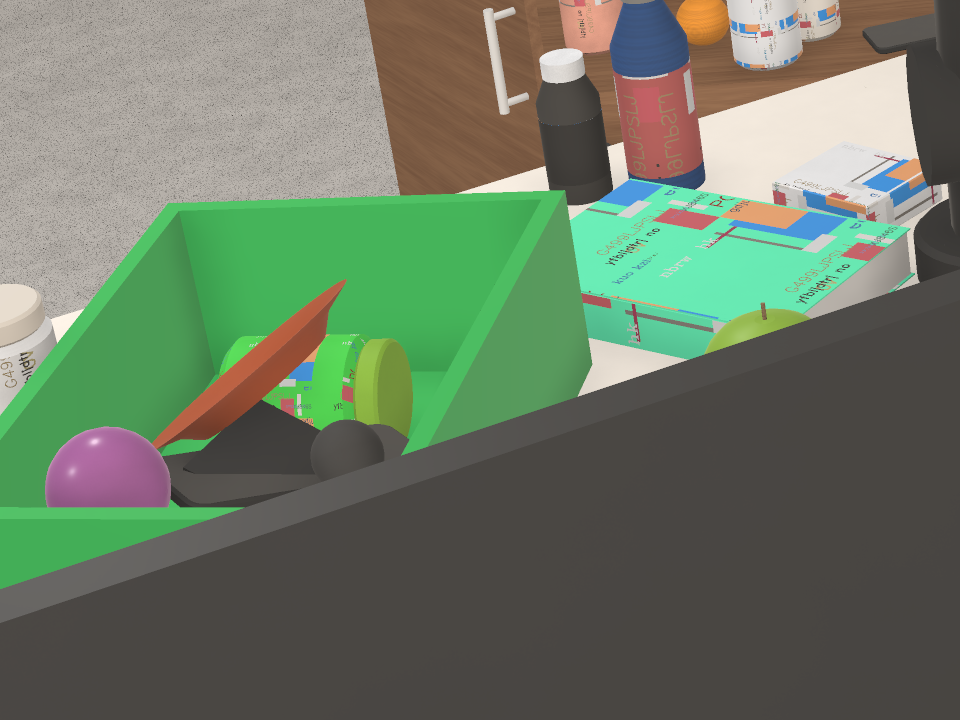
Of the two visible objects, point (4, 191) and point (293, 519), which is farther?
point (4, 191)

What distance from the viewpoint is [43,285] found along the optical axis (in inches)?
152.80

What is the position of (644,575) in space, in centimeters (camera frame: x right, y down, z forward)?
(5.5, 7.2, 99.1)

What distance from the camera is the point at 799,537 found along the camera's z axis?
1009mm

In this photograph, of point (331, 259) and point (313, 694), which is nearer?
point (313, 694)

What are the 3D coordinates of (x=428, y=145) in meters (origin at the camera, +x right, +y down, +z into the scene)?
(-0.062, -0.257, 3.563)

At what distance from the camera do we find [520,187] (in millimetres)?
2107

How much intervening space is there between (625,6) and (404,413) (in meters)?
0.382

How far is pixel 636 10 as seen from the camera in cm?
200.4

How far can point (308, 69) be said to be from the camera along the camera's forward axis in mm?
4422

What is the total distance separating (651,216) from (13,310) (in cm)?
45.8

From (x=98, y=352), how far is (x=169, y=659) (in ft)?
2.706

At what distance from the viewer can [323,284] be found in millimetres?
1859

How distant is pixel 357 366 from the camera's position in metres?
1.742

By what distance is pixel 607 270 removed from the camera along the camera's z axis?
189.0cm

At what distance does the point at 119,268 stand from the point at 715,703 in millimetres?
848

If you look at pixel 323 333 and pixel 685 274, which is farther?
pixel 685 274
